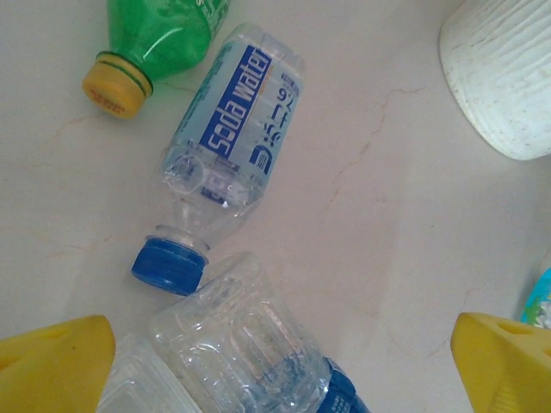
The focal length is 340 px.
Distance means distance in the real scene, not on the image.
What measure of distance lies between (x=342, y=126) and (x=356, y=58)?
0.284 feet

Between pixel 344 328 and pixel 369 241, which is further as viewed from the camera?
pixel 369 241

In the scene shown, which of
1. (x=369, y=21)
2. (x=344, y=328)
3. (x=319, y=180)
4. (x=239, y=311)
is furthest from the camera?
(x=369, y=21)

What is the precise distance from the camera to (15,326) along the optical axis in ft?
0.499

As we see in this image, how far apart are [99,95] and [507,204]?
0.421m

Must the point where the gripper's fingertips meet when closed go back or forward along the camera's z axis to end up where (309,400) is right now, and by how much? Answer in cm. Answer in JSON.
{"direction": "forward", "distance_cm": 5.2}

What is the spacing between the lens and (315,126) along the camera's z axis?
27.7 cm

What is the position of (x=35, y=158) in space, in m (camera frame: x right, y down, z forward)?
(-0.125, -0.025, 0.175)

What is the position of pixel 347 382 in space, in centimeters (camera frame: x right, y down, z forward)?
(3.4, 8.5, 16.1)

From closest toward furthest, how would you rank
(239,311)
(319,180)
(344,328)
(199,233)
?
(239,311)
(199,233)
(344,328)
(319,180)

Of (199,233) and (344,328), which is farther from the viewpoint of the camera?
(344,328)

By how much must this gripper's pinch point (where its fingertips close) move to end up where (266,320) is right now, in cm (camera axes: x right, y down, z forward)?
(-0.6, 1.5, 5.3)

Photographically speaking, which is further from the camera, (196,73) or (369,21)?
(369,21)

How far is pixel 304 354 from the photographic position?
0.496 ft

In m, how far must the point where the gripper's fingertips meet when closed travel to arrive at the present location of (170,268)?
0.076

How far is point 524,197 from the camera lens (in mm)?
410

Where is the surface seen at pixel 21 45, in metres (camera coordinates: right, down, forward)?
(-0.142, -0.090, 0.188)

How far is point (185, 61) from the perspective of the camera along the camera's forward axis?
0.194 metres

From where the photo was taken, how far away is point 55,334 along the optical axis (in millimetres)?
80

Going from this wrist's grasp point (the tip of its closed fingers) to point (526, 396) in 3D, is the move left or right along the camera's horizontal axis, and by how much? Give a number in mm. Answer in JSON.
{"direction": "right", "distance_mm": 48}

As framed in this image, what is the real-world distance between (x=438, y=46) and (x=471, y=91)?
8.1cm

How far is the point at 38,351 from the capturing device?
0.234ft

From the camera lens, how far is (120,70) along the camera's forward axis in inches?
6.68

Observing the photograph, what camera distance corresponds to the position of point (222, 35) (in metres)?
0.258

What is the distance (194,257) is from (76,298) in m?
0.065

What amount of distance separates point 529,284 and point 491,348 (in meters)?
0.363

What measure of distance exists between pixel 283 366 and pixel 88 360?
0.271ft
